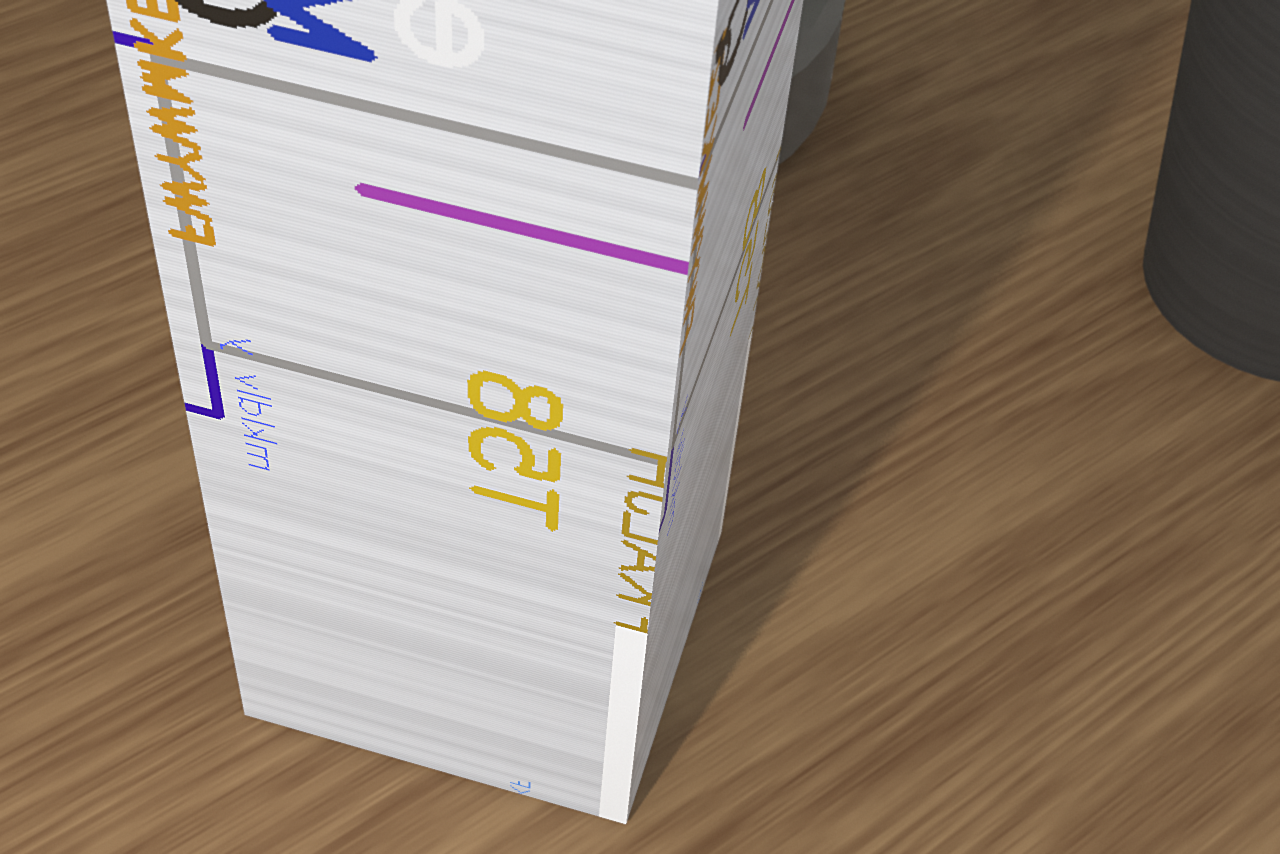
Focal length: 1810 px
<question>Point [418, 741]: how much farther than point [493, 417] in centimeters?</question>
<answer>7.3 cm</answer>
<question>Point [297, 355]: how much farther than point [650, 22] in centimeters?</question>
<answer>5.9 cm</answer>
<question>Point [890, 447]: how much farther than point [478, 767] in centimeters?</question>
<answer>6.5 cm</answer>
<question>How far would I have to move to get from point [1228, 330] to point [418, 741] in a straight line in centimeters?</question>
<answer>20.6 cm</answer>
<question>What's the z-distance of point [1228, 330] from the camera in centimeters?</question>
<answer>40.8 cm</answer>
